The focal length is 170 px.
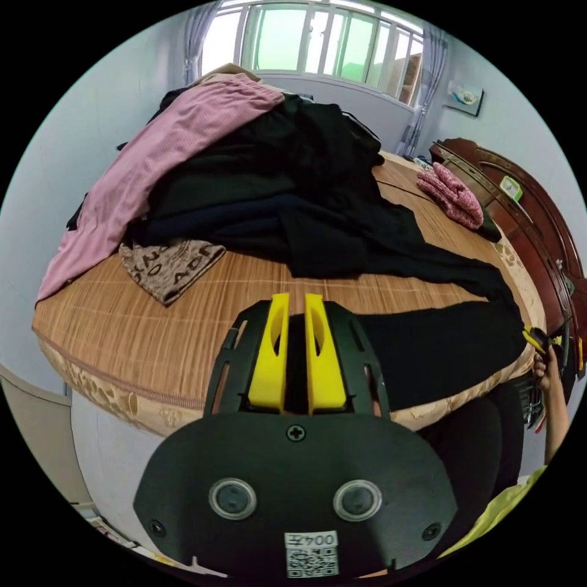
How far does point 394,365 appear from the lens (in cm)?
30.1

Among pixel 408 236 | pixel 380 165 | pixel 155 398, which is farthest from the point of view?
pixel 380 165

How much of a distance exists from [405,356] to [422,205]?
0.975 metres

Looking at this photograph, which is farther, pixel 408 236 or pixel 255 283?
pixel 408 236

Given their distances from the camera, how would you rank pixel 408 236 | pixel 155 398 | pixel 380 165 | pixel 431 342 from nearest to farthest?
pixel 155 398
pixel 431 342
pixel 408 236
pixel 380 165

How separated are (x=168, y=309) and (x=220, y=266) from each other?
155mm

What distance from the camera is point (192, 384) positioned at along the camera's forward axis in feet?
0.805

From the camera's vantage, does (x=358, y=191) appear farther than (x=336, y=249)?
Yes

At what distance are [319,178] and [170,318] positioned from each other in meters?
0.510

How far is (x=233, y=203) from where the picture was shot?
36.1 cm

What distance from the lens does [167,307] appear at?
0.317 meters

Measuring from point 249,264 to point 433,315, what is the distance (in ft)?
1.633

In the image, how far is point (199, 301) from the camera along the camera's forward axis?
1.091 ft

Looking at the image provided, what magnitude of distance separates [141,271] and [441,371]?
0.795m

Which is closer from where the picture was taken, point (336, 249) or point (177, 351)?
point (177, 351)

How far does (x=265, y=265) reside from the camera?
400mm

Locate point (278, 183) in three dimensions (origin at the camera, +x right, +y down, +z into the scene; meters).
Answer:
(-0.047, -0.312, 0.401)

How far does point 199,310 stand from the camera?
1.054 ft

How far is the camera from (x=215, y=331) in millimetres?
302

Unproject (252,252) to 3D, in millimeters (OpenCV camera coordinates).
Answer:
(-108, -119, 416)

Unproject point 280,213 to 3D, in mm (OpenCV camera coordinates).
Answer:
(-36, -204, 381)

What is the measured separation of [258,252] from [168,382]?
347 millimetres

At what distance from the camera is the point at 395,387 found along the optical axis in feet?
0.914
